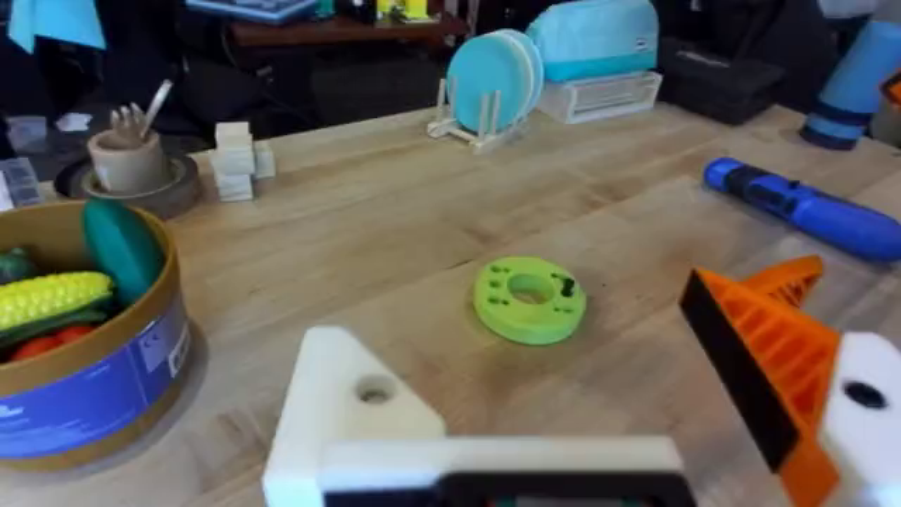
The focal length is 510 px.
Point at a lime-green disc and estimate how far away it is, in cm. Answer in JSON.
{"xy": [528, 299], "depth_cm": 42.9}
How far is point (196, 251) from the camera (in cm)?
45.5
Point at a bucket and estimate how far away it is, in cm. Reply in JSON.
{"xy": [97, 380], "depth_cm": 25.5}
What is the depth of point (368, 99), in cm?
311.4
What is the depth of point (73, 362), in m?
0.240
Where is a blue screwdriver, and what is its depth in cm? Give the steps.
Pixel: (807, 209)
Opposite edges: (797, 229), (812, 188)
Apparent span = sqrt((812 - 797)^2 + (229 - 188)^2) = 44 px
Physical span: about 4.5 cm
Distance from the camera = focal length * physical span / apparent span = 510 * 4.5 / 44 = 52.2 cm
